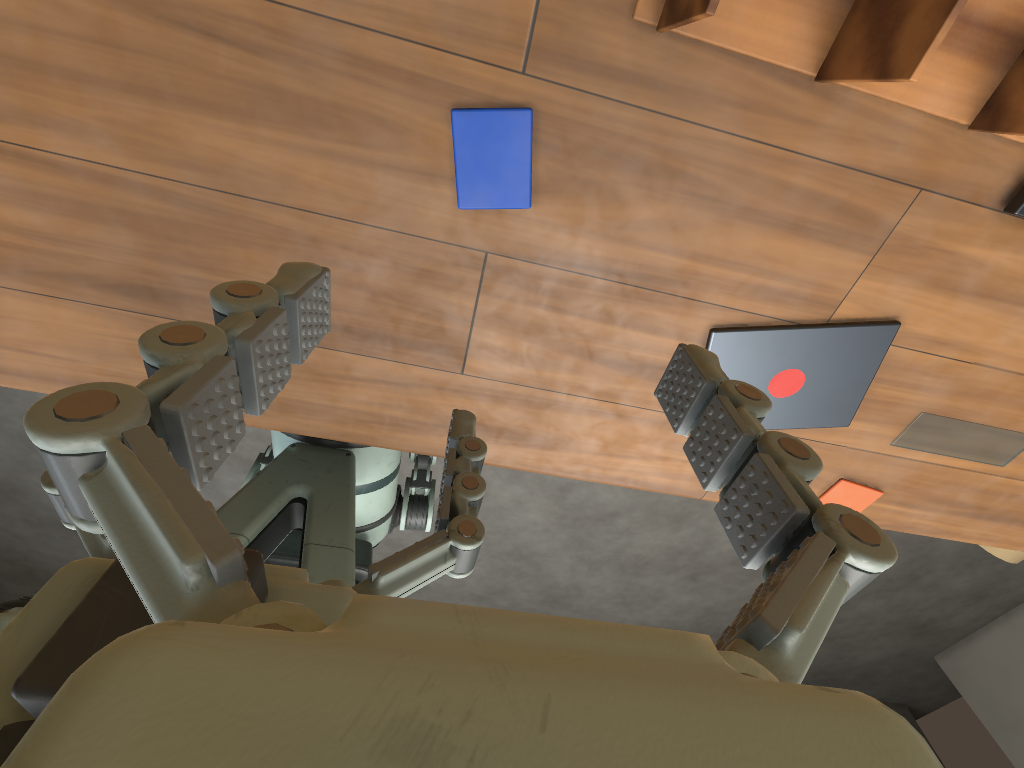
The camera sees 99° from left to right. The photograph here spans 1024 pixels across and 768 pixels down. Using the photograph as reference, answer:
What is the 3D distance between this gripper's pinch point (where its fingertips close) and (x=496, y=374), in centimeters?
30.3

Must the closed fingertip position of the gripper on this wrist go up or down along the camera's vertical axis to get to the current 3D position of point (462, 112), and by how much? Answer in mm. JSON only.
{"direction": "up", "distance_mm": 180}

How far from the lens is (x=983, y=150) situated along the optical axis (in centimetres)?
33.7

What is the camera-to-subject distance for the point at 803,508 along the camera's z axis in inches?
3.64

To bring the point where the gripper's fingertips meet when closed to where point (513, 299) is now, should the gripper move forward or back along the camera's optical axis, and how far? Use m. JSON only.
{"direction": "forward", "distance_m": 0.255}

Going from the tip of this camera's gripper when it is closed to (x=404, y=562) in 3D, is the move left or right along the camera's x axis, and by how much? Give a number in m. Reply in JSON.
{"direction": "left", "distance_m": 0.037}

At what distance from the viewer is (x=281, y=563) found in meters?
0.86

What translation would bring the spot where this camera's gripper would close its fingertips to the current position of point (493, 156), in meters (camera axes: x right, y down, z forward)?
(-0.012, -0.157, 0.184)

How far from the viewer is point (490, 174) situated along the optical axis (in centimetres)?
33.9

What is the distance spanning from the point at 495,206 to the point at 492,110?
0.216 ft

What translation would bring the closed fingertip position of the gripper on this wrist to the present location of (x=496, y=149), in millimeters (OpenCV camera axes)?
(-10, -161, 181)

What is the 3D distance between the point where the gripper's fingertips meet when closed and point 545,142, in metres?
0.25

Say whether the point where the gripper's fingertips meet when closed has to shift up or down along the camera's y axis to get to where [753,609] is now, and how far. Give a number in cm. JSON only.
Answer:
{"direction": "down", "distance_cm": 5.3}

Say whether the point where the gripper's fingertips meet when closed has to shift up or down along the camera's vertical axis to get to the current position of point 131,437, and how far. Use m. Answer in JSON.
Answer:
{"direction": "down", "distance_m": 0.025}

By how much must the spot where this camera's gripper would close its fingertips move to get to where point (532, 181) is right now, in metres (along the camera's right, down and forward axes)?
(0.018, -0.145, 0.198)

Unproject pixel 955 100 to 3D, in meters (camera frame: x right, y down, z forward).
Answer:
(0.321, -0.205, 0.315)

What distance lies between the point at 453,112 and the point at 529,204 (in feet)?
0.28

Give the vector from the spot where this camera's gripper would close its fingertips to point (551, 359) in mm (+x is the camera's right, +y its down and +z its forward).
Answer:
(42, -8, 292)

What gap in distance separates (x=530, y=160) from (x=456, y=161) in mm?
57

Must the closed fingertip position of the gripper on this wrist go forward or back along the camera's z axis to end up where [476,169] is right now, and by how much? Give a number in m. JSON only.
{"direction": "forward", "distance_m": 0.189}
